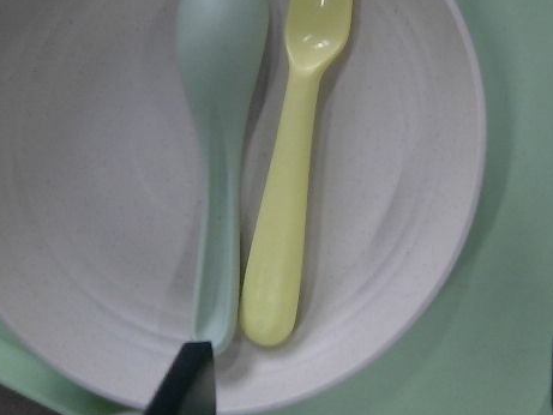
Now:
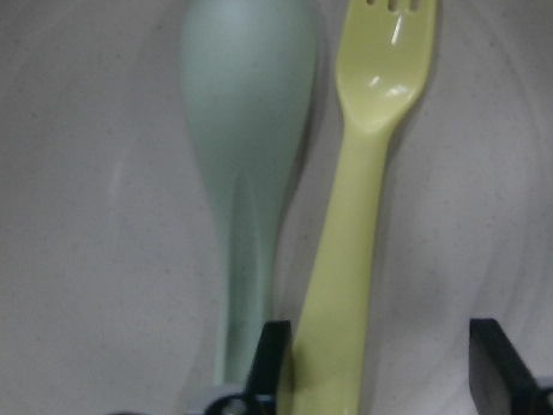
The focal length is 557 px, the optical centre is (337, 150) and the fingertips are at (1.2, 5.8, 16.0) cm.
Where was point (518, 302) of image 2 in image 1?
[421, 202]
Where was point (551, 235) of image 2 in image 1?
[443, 150]
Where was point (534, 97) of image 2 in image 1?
[427, 48]
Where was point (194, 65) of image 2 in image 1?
[185, 31]
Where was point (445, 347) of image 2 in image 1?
[369, 238]
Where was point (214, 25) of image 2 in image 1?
[197, 2]
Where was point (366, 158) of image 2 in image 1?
[304, 92]
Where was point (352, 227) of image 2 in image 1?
[293, 141]
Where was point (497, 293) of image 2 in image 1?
[406, 196]
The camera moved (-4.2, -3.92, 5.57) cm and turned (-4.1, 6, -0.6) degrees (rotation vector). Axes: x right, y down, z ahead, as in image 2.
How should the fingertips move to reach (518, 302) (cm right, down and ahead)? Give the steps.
Same point in image 1: (421, 202)
Lens distortion: small
With the camera's turn undone = (421, 202) rotated by (4.1, -6, 0.6) degrees = (361, 162)
Shift in x = 361 - 518 = -157 px
Pixels from centre = 361 - 337 = 24 px
Depth = (focal length * move right - pixels from centre * move ahead) / shift = (557 * (-4.2) - 24 * 5.57) / (-157) = (-2339.4 - 133.68) / (-157) = -2473.08 / (-157) = 15.8 cm
Right of the camera = (x - centre x) * depth / focal length = (518 - 337) * 15.8 / 557 = 5.1 cm
Down from the camera = (y - centre y) * depth / focal length = (302 - 150) * 15.8 / 557 = 4.3 cm
From the fingertips = (right, down, depth) - fingertips = (5.1, 4.3, 15.8) - (1.2, 5.8, 16.0) = (3.9, -1.5, -0.2) cm
Is that point where the fingertips would close? maybe
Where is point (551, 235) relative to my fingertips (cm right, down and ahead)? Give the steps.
Same point in image 1: (443, 150)
Lens distortion: small
With the camera's turn undone = (443, 150) rotated by (4.1, -6, 0.6) degrees = (384, 111)
Shift in x = 384 - 551 = -167 px
Pixels from centre = 384 - 337 = 47 px
Depth = (focal length * move right - pixels from centre * move ahead) / shift = (557 * (-4.2) - 47 * 5.57) / (-167) = (-2339.4 - 261.79) / (-167) = -2601.19 / (-167) = 15.6 cm
Right of the camera = (x - centre x) * depth / focal length = (551 - 337) * 15.6 / 557 = 6.0 cm
Down from the camera = (y - centre y) * depth / focal length = (235 - 150) * 15.6 / 557 = 2.4 cm
From the fingertips = (right, down, depth) - fingertips = (6.0, 2.4, 15.6) - (1.2, 5.8, 16.0) = (4.8, -3.4, -0.4) cm
Is that point where the fingertips would close? no
